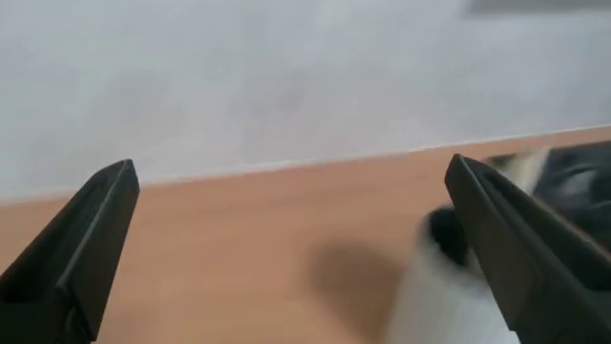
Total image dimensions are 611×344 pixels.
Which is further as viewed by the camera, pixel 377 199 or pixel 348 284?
pixel 377 199

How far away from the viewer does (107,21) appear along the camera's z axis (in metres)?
0.679

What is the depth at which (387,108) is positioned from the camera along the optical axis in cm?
97.7

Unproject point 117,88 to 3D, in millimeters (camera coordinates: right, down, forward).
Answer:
(-347, -155, 744)

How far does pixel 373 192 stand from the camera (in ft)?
2.846

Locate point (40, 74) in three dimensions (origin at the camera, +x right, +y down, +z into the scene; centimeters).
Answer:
(-46.1, -17.1, 68.5)

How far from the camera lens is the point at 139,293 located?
1.871ft

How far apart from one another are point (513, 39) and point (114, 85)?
863mm

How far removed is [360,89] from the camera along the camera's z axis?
0.923m

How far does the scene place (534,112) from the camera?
3.777 ft

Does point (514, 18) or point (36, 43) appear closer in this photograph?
point (36, 43)

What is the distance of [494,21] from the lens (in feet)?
3.108

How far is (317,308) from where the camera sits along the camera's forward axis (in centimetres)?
59.2

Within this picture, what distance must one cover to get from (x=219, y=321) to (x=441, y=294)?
0.941 ft

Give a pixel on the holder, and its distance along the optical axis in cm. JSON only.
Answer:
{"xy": [445, 321], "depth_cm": 46.3}

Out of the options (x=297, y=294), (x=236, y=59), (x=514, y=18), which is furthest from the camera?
(x=514, y=18)

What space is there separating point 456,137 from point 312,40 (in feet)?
1.615

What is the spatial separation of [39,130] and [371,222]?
64.3cm
